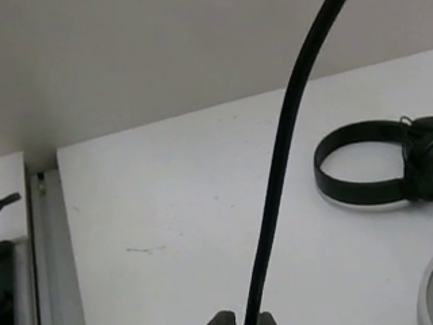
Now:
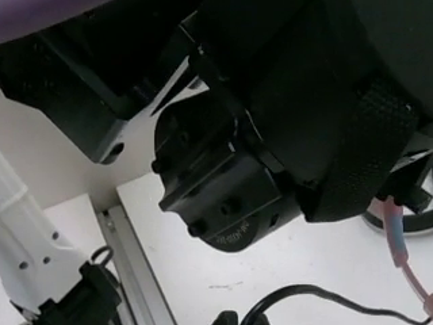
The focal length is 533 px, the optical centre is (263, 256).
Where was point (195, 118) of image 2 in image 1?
out of view
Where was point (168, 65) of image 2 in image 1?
moved
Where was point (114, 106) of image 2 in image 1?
moved
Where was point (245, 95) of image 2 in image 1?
out of view
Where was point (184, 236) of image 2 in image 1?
[114, 199]
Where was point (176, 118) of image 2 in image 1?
moved
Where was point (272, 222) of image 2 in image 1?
moved
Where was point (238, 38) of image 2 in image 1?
out of view
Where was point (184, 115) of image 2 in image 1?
out of view
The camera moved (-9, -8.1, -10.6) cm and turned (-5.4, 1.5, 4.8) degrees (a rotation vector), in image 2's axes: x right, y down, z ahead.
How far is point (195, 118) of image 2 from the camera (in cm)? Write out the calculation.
Match in image 1: out of view, so can't triangulate
Depth by eye: about 17.8 cm
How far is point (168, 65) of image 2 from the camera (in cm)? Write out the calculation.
Match in image 1: it moved, so can't triangulate
Depth by eye: about 15.9 cm
